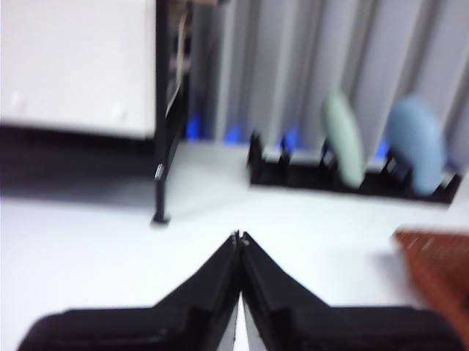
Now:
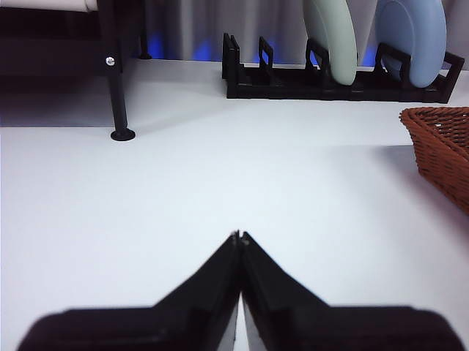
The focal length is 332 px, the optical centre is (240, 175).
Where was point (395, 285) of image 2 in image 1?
out of view
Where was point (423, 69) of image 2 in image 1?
[426, 177]
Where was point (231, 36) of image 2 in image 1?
[257, 135]
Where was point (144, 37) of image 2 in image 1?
[185, 121]
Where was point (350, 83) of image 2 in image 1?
[357, 185]
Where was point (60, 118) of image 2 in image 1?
[110, 201]
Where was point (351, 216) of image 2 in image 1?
hidden
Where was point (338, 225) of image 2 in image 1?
hidden
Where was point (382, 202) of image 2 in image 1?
hidden
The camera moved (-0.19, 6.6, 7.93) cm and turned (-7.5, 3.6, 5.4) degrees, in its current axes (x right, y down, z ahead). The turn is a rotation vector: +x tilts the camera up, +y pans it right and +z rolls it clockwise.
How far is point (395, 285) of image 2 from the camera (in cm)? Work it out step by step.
Same point in image 1: out of view, so can't triangulate
Depth ≈ 24.8 cm
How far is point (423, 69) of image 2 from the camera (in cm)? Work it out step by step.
Same point in image 1: (426, 177)
Lens distortion: small
Without the rotation = (426, 177) rotated by (7.5, -3.6, -5.4) degrees = (399, 118)
Shift in y = 118 - 69 = 49 px
Pixels from centre = 118 - 175 = -57 px
Depth = (focal length · move down - pixels from centre · move ahead) / shift = (332 · 6.6 - (-57) · 7.93) / 49 = (2191.2 - (-452.01)) / 49 = 2643.21 / 49 = 53.9 cm
